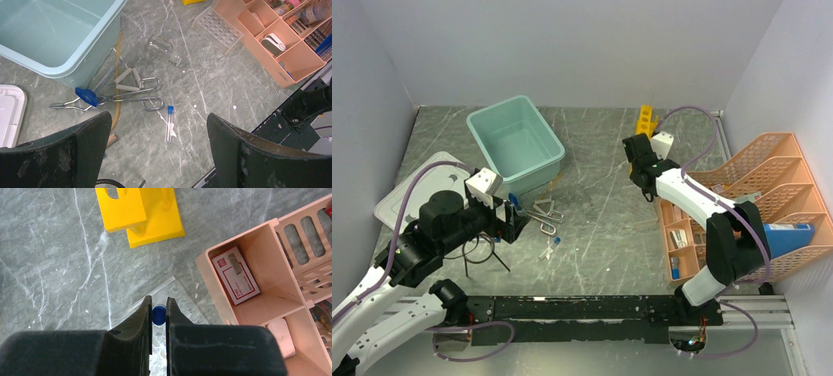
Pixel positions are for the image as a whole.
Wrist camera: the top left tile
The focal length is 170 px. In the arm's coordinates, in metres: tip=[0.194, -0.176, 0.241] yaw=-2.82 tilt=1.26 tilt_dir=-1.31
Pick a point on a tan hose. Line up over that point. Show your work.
Tan hose: at (116, 111)
Going straight down, the gripper lands at: (142, 141)
Offset right in the picture ≈ -0.060 m
Offset up in the picture ≈ 0.061 m
Picture right, in the arm's axes = (cos(yaw), sin(yaw)) = (cos(-2.82), sin(-2.82)) = (-0.949, -0.316)
Picture up, in the arm's axes = (-sin(yaw), cos(yaw)) = (0.316, -0.949)
Move = offset right × picture right + offset up × picture up = -0.060 × (-0.949, -0.316) + 0.061 × (0.316, -0.949) = (0.076, -0.039) m
Target = tip + move = (0.194, -0.176) + (0.076, -0.039) = (0.270, -0.215) m
Distance to move = √(0.076² + (-0.039)²) = 0.085 m
Lined up before the move (within 0.02 m)? 0.085 ≥ 0.02, so no
